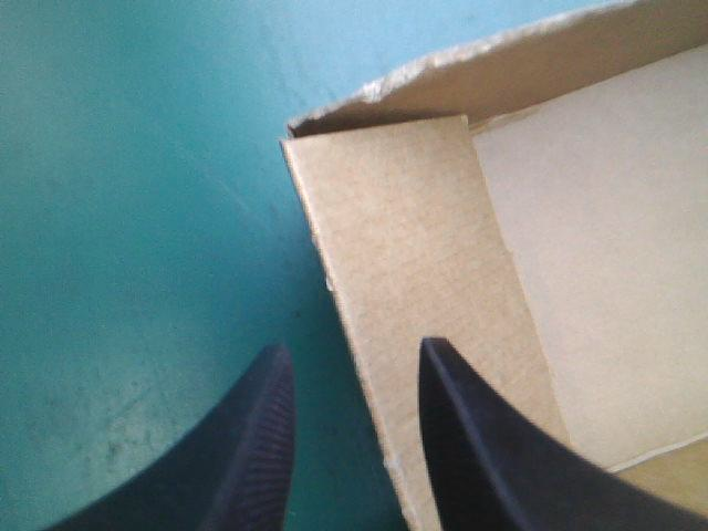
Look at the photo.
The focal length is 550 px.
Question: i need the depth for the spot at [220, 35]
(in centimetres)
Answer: 28.7

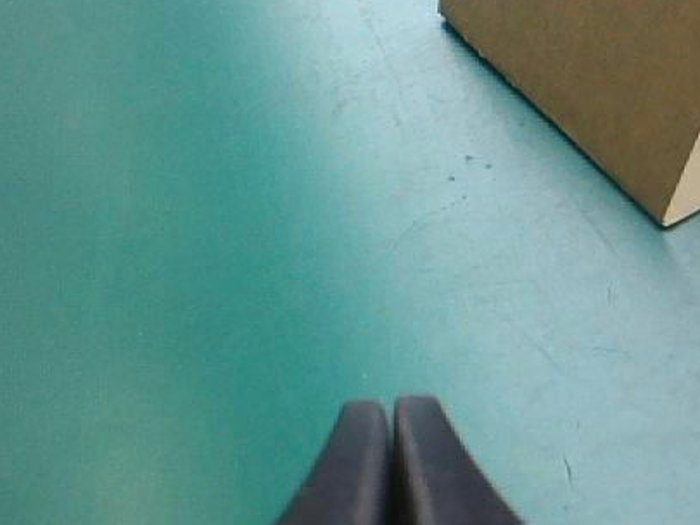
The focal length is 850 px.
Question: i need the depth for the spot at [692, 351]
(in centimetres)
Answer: 29.9

